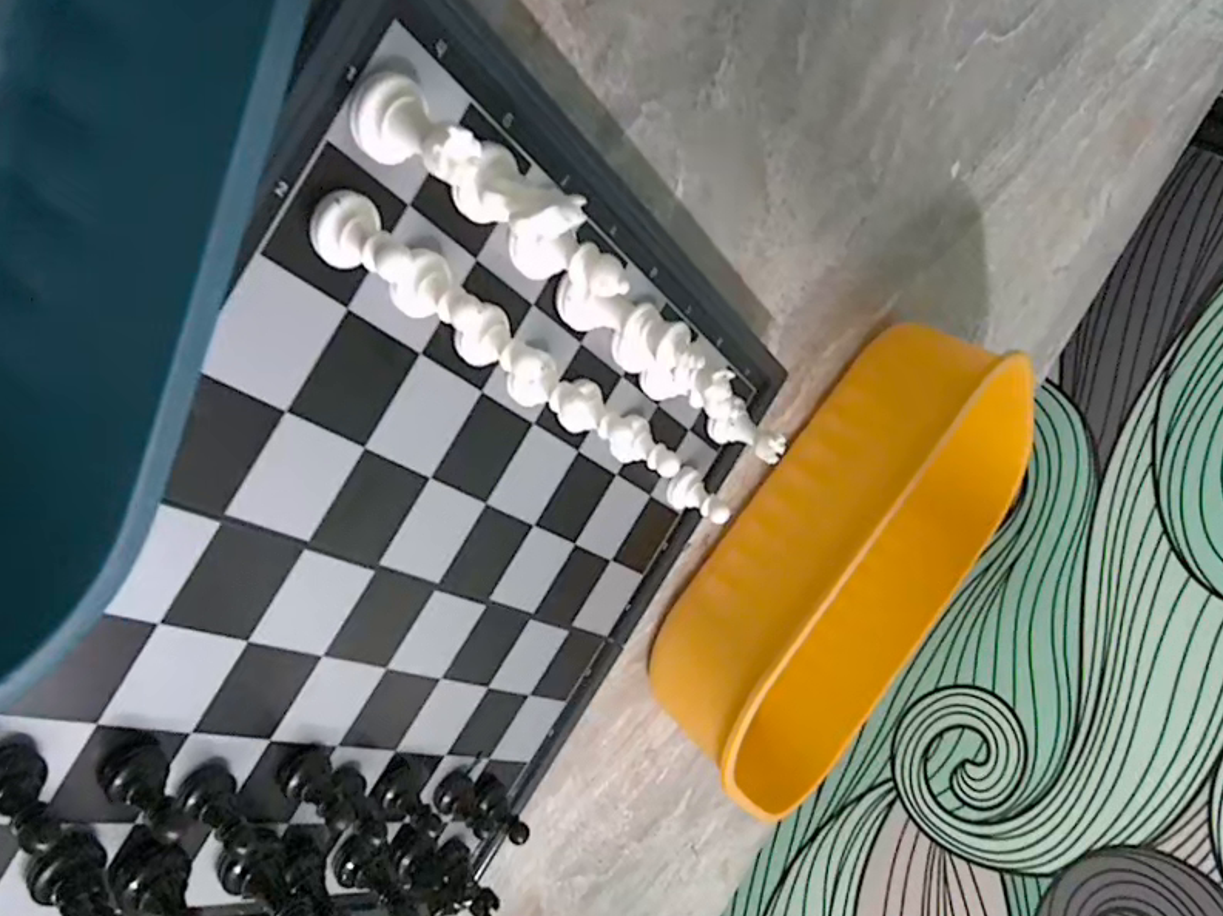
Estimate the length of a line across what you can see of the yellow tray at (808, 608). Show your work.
Physical span ~ 21.5 cm
Edges: (706, 751), (989, 352)
Apparent span = sqrt((989 - 706)**2 + (751 - 352)**2) = 489 px
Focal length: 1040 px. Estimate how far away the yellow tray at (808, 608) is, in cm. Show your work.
Distance from the camera = focal length * physical span / apparent span = 1040 * 21.5 / 489 = 45.7 cm
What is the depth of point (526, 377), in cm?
29.1
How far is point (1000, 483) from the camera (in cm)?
58.6
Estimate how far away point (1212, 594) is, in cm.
77.1
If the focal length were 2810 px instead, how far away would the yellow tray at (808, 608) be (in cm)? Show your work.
Distance from the camera = focal length * physical span / apparent span = 2810 * 21.5 / 489 = 123.5 cm
